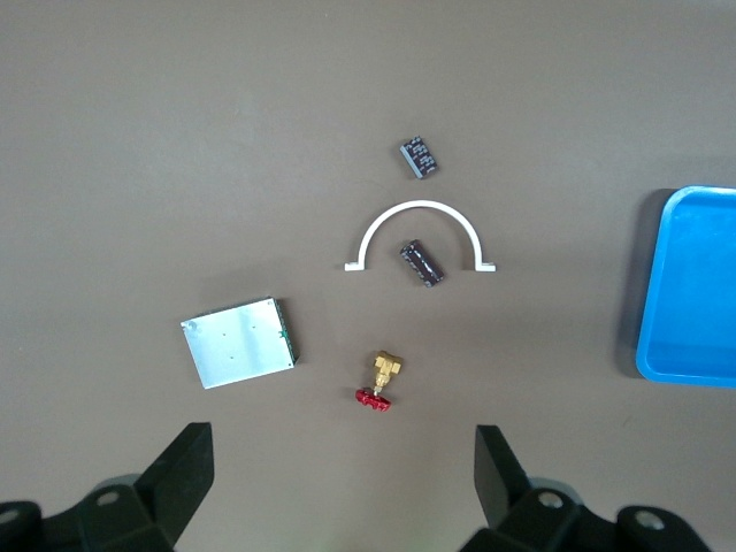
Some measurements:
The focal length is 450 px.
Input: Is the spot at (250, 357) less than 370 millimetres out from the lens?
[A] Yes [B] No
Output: [B]
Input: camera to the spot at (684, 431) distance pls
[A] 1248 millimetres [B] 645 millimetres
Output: [B]
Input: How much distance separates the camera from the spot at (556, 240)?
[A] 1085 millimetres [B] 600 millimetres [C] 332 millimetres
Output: [B]
